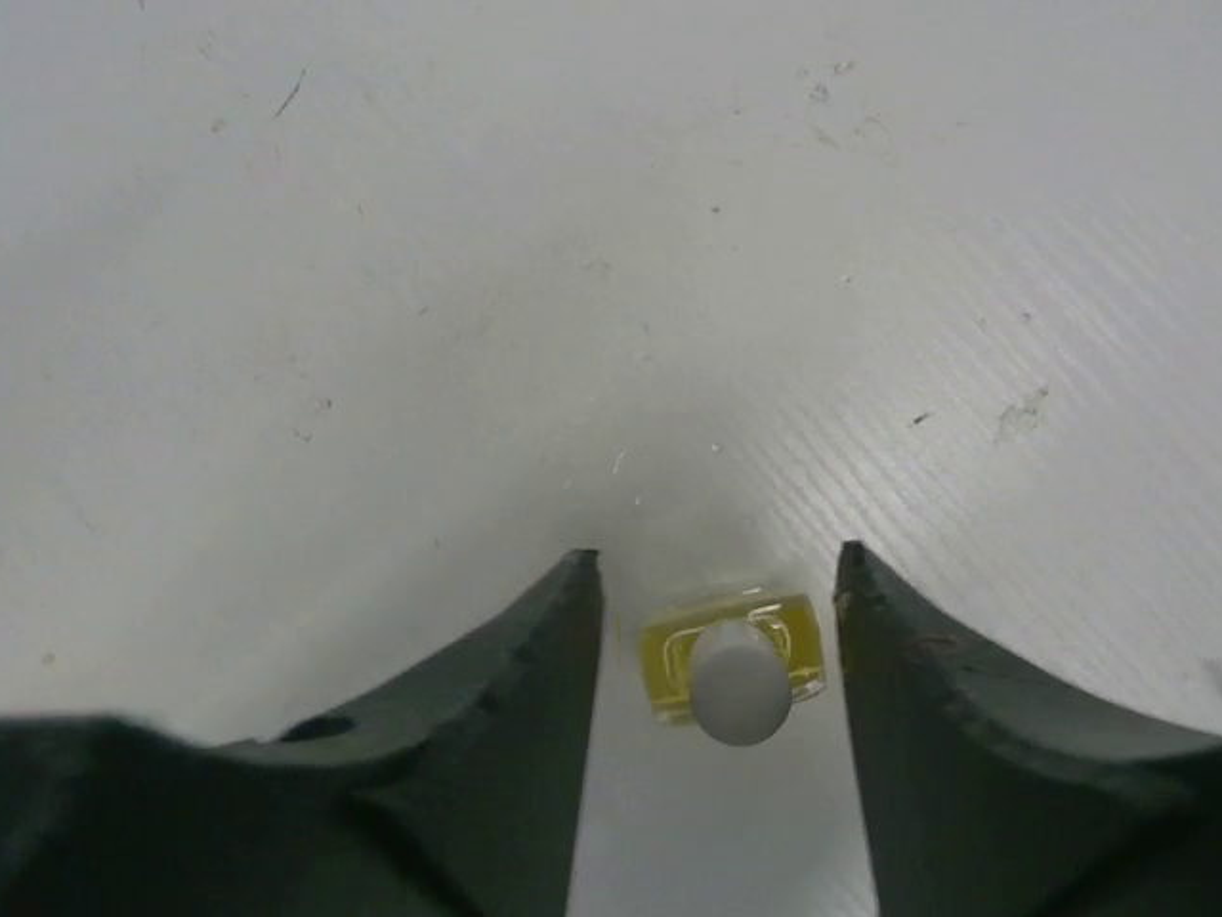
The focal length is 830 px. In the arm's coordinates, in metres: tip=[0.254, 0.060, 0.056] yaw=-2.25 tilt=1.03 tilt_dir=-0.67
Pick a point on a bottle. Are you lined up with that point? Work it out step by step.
Bottle: at (736, 686)
Going straight down, the gripper lands at: (727, 569)
Offset right in the picture ~ 0.003 m
Offset up in the picture ~ -0.020 m
Picture right, in the arm's axes = (cos(yaw), sin(yaw)) = (cos(-2.25), sin(-2.25)) = (-0.628, -0.778)
Picture up, in the arm's axes = (-sin(yaw), cos(yaw)) = (0.778, -0.628)
Move = offset right * picture right + offset up * picture up = 0.003 * (-0.628, -0.778) + (-0.020) * (0.778, -0.628) = (-0.017, 0.010) m
Goal = tip + move = (0.254, 0.060) + (-0.017, 0.010) = (0.237, 0.070) m
Length of the move = sqrt((-0.017)**2 + 0.010**2) = 0.01972 m
Lined up (within 0.02 m)? 0.01972 < 0.02, so yes
